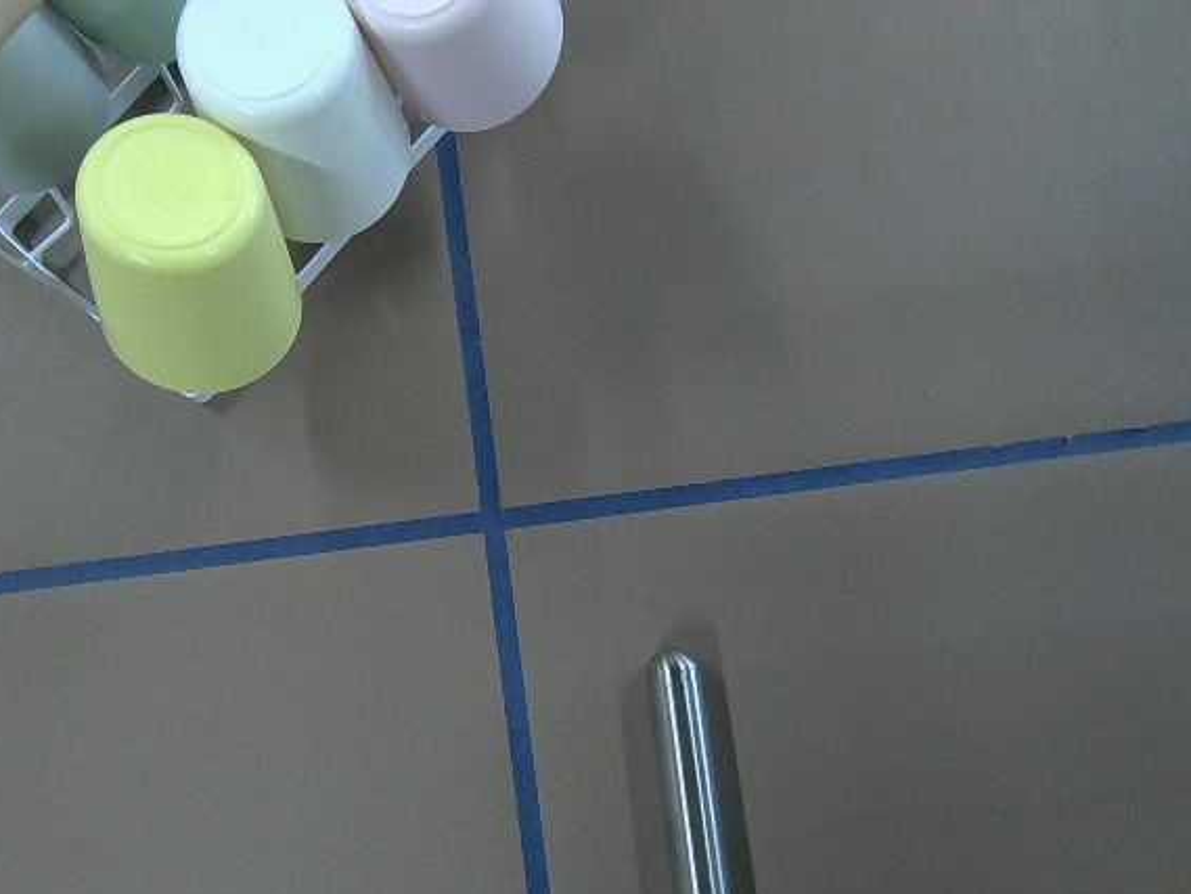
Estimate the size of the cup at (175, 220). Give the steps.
Physical span: about 9.8 cm
Endpoints: (146, 116), (224, 389)
Span in pixels = sqrt((224 - 146)^2 + (389 - 116)^2) = 284 px
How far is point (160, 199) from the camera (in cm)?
30.2
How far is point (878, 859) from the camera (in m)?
0.428
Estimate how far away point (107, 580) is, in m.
0.448
